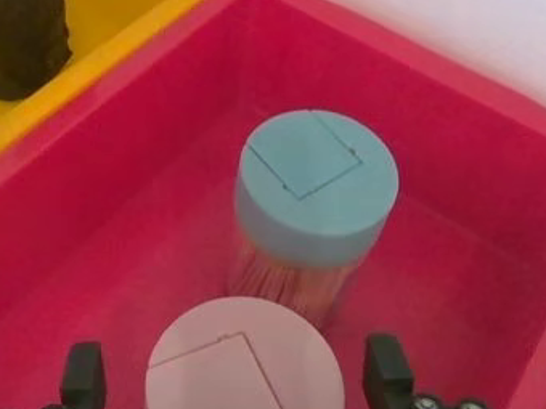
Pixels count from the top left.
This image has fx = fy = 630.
The distance from the surface at <55, 186> to the red bin at <447, 71> is 16.8 centimetres.
The Euclidean distance from the surface at <97, 111> to the surface at <447, 379> measures 18.1 centimetres.
The red bin at <447, 71> is at a depth of 27.2 centimetres.
The estimated depth of the surface at <74, 18> from the camera is 36.2 centimetres.
The surface at <524, 141> has a depth from the camera of 26.6 centimetres.
